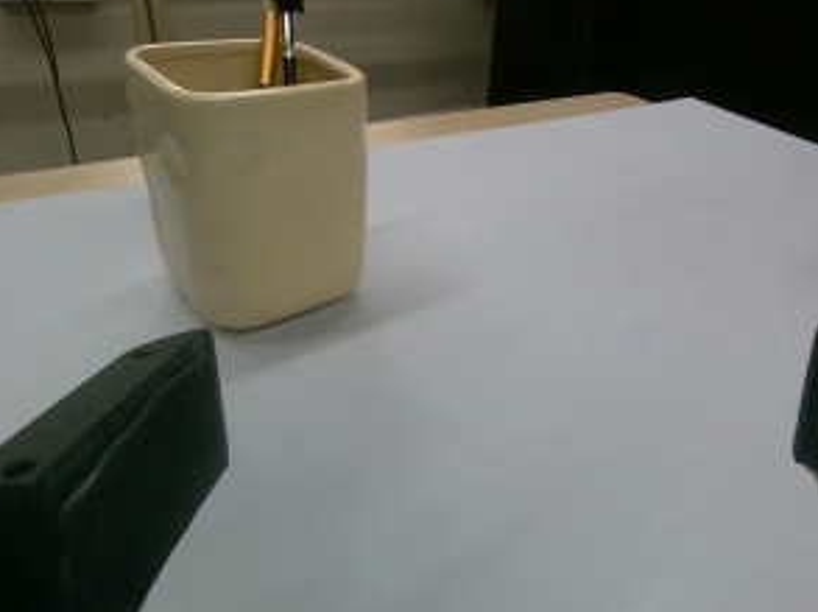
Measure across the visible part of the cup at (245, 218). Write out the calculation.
Physical size ≈ 13.6 cm
Edge pixels: (245, 40), (245, 328)
Size in the image = 328 - 40 = 288 px
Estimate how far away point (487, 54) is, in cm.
189.0
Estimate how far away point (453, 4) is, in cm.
172.5
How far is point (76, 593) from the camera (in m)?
0.059
